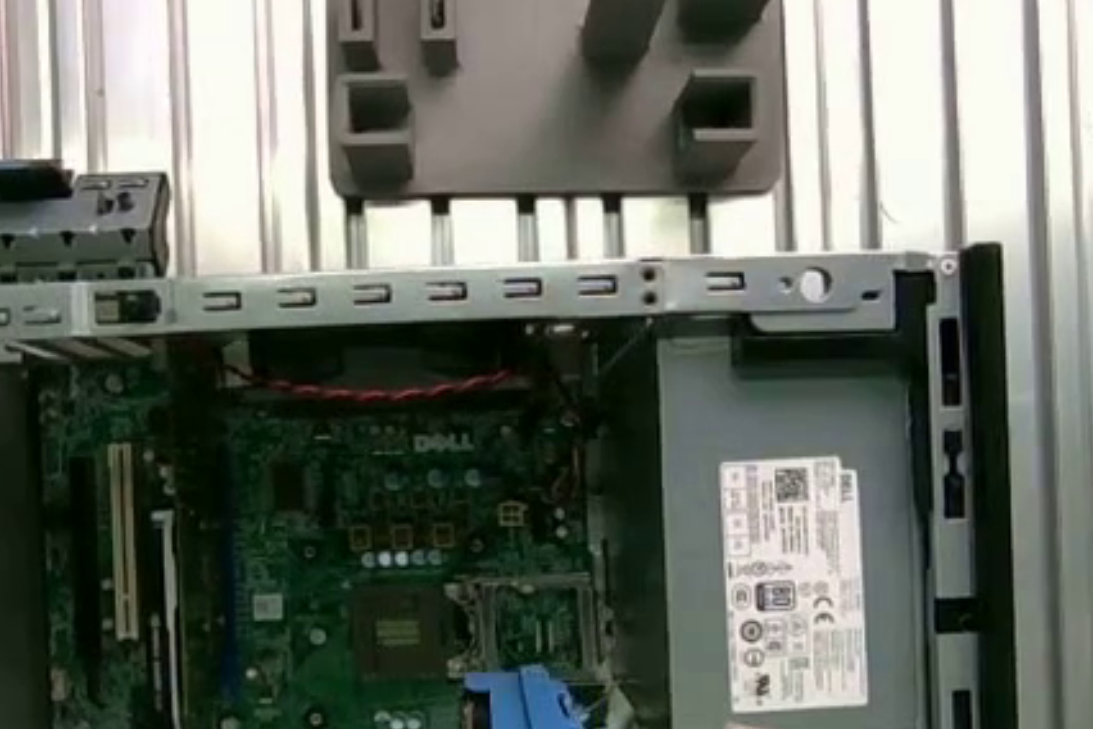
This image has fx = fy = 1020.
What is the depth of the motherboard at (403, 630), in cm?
45.4
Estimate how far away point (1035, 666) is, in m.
0.471
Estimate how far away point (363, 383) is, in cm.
30.6
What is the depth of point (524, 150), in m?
0.461
